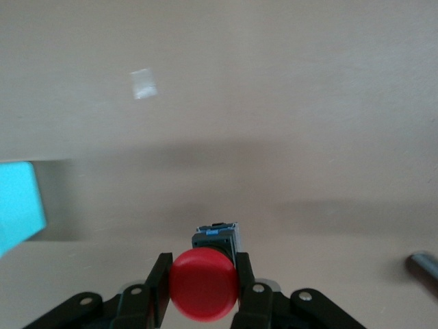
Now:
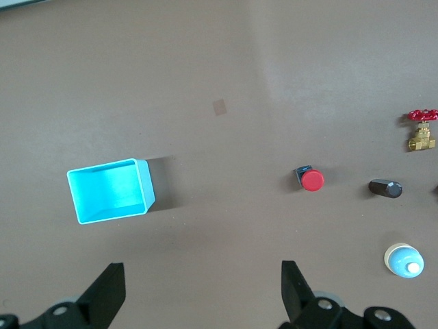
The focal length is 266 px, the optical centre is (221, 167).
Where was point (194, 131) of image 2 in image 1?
[101, 123]
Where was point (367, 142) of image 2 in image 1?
[419, 181]
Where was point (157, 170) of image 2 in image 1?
[47, 180]
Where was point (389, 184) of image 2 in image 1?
out of view
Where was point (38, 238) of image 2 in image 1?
out of view
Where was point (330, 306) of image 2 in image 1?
on the gripper
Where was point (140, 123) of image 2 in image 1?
[19, 98]
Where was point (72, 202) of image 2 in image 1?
out of view
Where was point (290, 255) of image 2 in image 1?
out of view
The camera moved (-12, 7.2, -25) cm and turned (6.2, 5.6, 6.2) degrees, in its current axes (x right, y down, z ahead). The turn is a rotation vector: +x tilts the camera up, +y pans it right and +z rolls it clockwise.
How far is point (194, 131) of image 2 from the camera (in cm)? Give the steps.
In image 1: (101, 123)
Lens distortion: small
Corrected for the turn = (101, 123) rotated by (-6.2, -5.6, -6.2) degrees = (67, 166)
Parallax in x = 67 − 194 = -127 px
Pixels from centre = 67 − 221 = -154 px
Depth = (focal length × move right − pixels from centre × move ahead) / parallax = (266 × (-12) − (-154) × (-25)) / (-127) = (-3192 − 3850) / (-127) = -7042 / (-127) = 55.4 cm
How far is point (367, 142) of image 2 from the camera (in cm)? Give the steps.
In image 1: (419, 181)
Lens distortion: small
Corrected for the turn = (419, 181) rotated by (-6.2, -5.6, -6.2) degrees = (384, 189)
Parallax in y = 189 − 142 = 47 px
Pixels from centre = 189 − 167 = 22 px
Depth = (focal length × move down − pixels from centre × move ahead) / parallax = (266 × 7.2 − 22 × (-25)) / 47 = (1915.2 − (-550)) / 47 = 2465.2 / 47 = 52.5 cm
